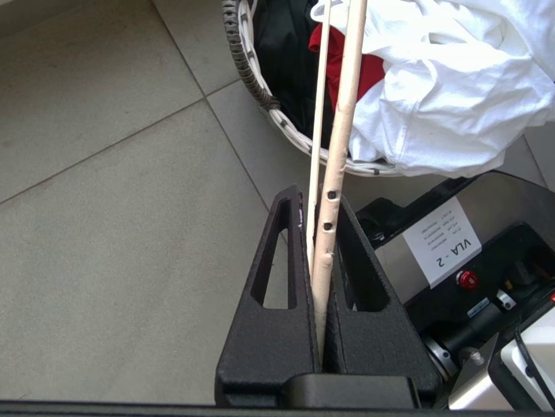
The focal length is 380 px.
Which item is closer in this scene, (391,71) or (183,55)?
(391,71)

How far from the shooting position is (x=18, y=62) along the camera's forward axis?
634 mm

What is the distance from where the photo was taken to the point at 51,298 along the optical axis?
0.660 metres

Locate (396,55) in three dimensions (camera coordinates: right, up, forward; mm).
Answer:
(113, 145, 360)

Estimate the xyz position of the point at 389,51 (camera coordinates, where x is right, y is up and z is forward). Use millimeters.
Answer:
(107, 150, 363)

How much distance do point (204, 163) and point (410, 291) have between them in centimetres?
42.2

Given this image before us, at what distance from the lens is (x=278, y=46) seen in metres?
0.436

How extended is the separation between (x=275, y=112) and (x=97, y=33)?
1.490 ft

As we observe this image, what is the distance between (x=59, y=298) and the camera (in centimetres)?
66.3

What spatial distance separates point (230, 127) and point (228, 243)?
0.221 m

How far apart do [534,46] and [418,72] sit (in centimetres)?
11.8

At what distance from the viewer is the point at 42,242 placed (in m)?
0.654

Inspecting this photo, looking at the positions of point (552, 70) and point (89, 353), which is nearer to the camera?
point (552, 70)

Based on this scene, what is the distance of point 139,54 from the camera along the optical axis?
0.679m

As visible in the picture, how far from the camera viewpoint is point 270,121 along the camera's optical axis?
2.429 ft

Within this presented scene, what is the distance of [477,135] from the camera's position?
37.0cm

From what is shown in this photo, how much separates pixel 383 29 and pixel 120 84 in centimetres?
49.3

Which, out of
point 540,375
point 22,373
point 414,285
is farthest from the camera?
point 22,373

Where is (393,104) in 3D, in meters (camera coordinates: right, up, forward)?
(0.113, 0.101, 0.370)

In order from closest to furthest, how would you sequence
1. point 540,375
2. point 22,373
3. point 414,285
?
point 540,375, point 414,285, point 22,373

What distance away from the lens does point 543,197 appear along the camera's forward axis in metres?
0.584

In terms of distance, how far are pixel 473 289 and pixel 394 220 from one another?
15.4 centimetres
